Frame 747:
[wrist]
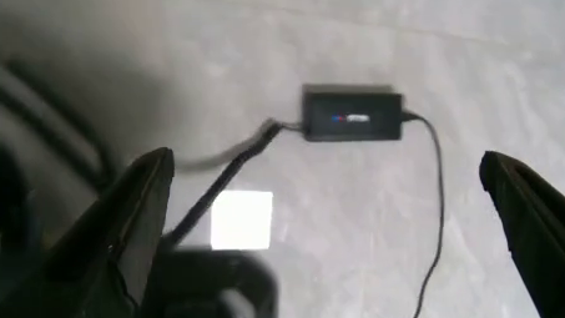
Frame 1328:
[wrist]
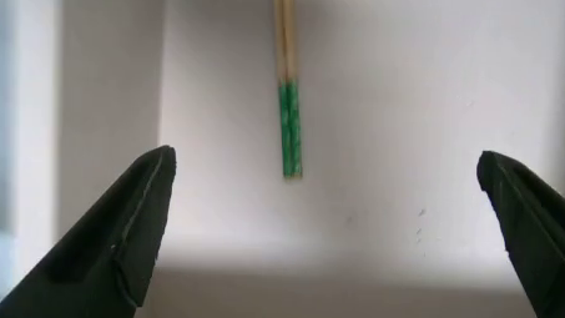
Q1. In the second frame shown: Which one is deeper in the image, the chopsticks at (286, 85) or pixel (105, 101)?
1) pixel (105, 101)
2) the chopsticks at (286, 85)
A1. 2

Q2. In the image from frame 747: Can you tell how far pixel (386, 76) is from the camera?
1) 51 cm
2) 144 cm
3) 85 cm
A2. 3

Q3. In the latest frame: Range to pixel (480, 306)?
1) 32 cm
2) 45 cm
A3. 1

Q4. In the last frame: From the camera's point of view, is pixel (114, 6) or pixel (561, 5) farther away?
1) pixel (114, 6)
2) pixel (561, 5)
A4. 2

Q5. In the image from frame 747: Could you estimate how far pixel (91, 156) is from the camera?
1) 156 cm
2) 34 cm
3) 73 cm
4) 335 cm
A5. 3

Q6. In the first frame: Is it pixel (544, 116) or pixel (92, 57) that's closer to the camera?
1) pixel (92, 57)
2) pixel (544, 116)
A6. 1

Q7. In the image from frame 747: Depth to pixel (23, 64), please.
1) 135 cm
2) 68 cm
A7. 2

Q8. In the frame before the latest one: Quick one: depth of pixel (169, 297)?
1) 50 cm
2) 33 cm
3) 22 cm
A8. 2

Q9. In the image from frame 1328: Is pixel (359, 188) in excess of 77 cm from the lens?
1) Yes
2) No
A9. 2

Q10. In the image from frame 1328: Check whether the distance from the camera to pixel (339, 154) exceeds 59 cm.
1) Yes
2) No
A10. 2

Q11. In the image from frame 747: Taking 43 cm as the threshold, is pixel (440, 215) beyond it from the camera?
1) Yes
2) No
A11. 1

